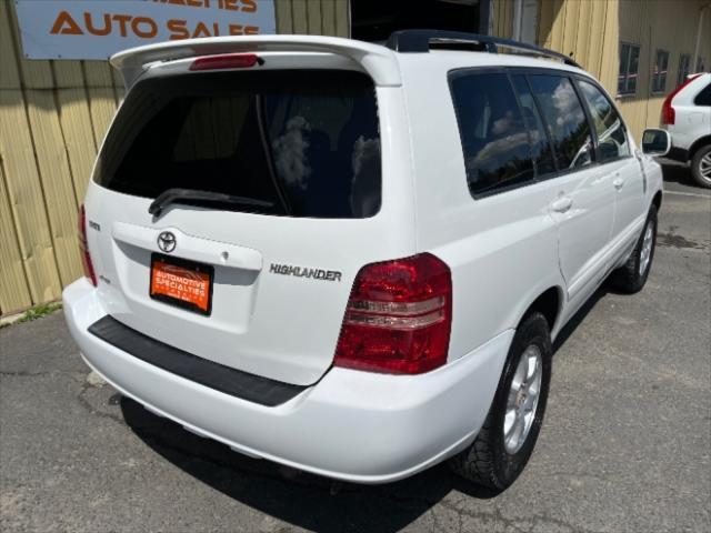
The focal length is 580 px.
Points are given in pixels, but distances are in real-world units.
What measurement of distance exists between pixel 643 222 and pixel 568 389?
1886 mm

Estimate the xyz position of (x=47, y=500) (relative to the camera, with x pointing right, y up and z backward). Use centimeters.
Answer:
(-135, -102, -253)

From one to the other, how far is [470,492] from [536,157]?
4.97 ft

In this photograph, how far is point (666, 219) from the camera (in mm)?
7750

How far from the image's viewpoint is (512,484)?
8.46ft

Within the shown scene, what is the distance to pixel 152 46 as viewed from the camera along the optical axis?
2293 millimetres

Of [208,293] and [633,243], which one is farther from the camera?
[633,243]

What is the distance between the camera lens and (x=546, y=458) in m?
2.77

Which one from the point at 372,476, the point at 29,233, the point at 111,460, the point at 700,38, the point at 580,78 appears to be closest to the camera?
the point at 372,476

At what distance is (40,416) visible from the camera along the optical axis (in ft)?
10.4

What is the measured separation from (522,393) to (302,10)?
15.4 feet

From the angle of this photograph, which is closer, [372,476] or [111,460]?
[372,476]

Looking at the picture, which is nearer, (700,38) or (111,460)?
(111,460)

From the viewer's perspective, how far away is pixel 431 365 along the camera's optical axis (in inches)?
72.4

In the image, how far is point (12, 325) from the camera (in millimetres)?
4340

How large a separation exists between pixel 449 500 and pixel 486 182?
1366mm

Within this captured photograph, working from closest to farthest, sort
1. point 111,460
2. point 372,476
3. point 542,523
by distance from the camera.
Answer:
point 372,476 < point 542,523 < point 111,460

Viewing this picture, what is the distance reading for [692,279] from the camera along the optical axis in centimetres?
533

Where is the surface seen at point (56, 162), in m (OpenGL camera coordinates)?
(-2.32, 0.81, -4.48)

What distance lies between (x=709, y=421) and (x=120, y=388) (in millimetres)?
2941

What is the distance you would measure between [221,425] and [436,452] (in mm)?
735

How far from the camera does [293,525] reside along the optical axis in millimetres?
2361

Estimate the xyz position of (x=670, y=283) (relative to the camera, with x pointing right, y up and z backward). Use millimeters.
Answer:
(2850, -156, -5223)
